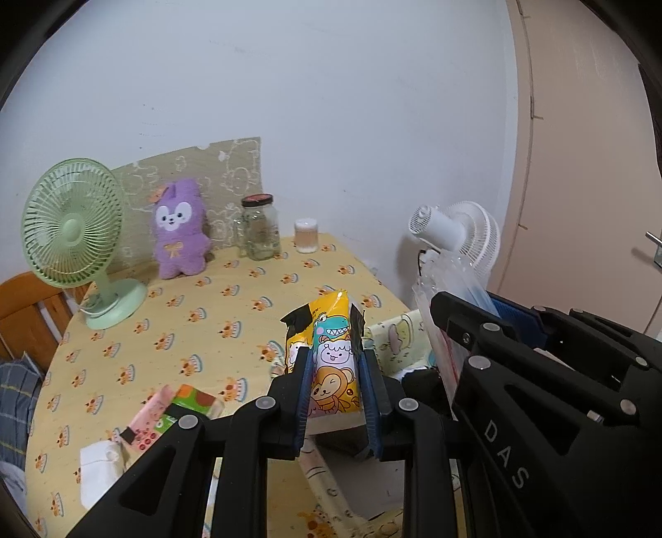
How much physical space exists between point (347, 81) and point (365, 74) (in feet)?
0.208

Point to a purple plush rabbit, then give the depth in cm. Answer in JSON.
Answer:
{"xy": [180, 234], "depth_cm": 46.6}

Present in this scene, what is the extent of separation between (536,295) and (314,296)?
3.398ft

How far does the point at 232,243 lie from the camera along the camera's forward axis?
2.067ft

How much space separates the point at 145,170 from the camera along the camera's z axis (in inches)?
17.10

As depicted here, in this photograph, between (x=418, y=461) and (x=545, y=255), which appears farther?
(x=545, y=255)

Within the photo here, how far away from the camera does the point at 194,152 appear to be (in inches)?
18.54

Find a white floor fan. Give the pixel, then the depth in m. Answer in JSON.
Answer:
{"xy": [454, 231], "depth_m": 0.659}

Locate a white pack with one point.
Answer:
[99, 468]

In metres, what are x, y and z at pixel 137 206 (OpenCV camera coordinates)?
(-0.486, -0.205, 0.467)

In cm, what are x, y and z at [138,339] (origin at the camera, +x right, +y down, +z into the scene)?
(-33.0, 8.5, 33.2)

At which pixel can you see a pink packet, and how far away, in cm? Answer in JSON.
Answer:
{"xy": [151, 418], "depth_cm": 19.9}

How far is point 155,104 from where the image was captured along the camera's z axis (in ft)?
1.179

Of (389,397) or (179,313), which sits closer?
(389,397)

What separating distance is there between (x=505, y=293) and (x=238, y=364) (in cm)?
122.3

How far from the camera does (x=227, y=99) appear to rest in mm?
434

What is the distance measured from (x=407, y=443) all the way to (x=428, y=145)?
0.857 metres

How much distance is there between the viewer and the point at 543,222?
0.773m

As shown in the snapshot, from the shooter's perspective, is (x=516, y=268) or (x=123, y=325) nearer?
(x=123, y=325)

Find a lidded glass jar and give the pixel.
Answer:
(260, 229)

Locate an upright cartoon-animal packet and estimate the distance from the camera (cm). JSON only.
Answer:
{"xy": [333, 330], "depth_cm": 12.5}

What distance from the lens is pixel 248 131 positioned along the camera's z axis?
0.501m

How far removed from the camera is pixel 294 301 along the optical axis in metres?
0.431
